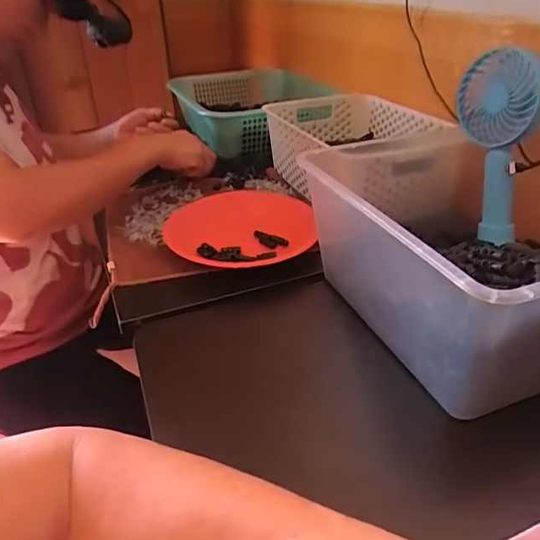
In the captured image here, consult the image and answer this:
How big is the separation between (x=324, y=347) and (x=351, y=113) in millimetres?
523

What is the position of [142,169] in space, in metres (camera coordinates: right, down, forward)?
(-0.195, -0.154, 0.747)

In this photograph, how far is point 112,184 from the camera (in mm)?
757

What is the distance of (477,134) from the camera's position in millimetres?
578

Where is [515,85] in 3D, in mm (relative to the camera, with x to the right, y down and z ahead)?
(259, -194, 514)

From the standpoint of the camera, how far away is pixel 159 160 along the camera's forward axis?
77.4cm

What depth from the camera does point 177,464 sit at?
0.285m

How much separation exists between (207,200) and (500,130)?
14.58 inches

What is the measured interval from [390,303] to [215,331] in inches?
7.89

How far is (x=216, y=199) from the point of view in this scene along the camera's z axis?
669mm

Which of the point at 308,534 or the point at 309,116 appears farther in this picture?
the point at 309,116

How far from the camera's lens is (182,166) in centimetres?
79.5

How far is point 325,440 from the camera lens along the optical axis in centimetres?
49.2

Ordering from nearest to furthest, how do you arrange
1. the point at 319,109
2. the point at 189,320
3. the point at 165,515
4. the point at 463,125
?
the point at 165,515 < the point at 189,320 < the point at 463,125 < the point at 319,109

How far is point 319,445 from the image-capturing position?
1.607 feet

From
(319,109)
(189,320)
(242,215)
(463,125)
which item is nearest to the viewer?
(189,320)

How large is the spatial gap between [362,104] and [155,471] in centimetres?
75.4

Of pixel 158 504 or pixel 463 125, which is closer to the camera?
pixel 158 504

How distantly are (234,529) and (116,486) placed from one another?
0.249 ft

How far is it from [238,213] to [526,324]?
404mm

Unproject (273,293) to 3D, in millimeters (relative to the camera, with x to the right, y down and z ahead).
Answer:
(4, 27, 561)

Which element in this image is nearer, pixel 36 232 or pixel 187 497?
pixel 187 497

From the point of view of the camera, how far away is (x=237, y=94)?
4.100ft
